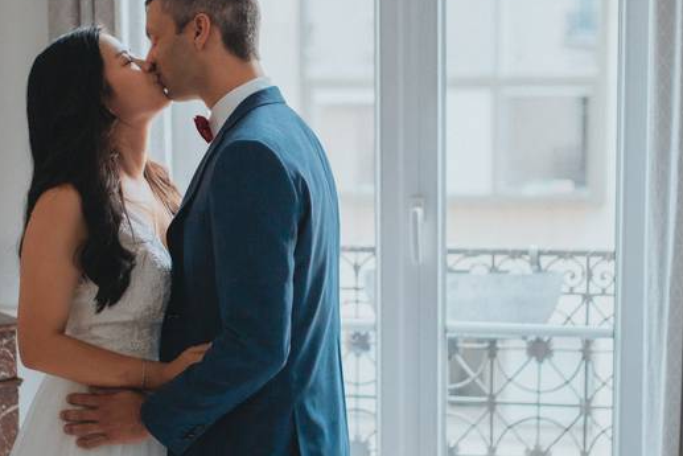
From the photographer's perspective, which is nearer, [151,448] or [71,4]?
[151,448]

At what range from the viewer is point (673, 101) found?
228 cm

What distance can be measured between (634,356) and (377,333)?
702 mm

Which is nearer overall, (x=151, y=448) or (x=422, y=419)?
(x=151, y=448)

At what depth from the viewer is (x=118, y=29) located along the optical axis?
2.52m

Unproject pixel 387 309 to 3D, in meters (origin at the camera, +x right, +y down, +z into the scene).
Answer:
(0.13, 0.23, 2.62)

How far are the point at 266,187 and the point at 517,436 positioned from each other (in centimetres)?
145

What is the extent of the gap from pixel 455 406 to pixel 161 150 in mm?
1083

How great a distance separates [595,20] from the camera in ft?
8.33

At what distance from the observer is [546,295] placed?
2.61 meters

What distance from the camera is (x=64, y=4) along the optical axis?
2.55m

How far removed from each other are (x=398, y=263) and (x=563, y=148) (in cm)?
55

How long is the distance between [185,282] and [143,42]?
109 centimetres

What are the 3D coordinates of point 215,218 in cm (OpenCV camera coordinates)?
(-20, -1, 154)

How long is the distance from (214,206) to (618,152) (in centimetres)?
137

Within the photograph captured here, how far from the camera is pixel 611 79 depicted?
2537 millimetres

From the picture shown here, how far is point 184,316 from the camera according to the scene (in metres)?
1.73

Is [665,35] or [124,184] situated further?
[665,35]

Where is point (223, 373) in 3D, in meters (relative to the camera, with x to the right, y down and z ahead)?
(-0.19, 0.24, 1.55)

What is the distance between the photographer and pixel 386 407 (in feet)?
8.68

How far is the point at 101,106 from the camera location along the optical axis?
68.9 inches
